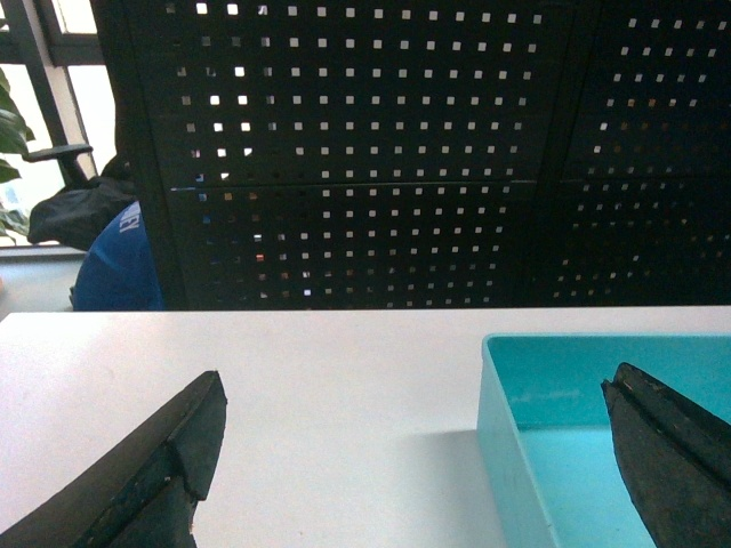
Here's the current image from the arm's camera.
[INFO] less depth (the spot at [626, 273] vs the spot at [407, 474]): The spot at [407, 474]
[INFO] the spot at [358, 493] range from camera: 13.9 inches
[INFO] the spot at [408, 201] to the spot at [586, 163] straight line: 12.1 inches
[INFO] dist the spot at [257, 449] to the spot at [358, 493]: 3.7 inches
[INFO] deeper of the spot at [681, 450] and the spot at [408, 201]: The spot at [408, 201]
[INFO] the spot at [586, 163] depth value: 30.3 inches
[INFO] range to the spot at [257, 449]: 15.2 inches
